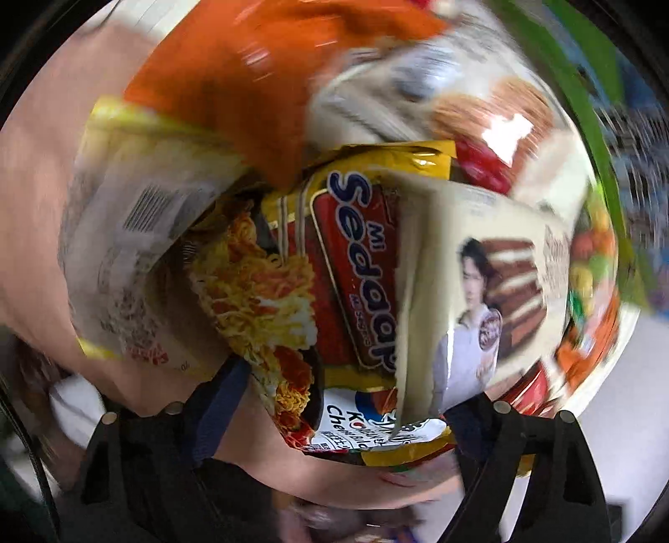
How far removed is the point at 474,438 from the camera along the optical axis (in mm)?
61

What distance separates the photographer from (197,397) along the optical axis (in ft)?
0.234

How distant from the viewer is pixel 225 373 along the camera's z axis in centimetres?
8.3

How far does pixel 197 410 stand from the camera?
66mm

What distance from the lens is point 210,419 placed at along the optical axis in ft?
0.221

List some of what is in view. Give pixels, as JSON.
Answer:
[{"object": "Mi Sedaap noodles", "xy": [355, 271]}]

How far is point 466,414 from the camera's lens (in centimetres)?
6.7

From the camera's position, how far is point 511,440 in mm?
50

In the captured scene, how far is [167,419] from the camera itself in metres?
0.059
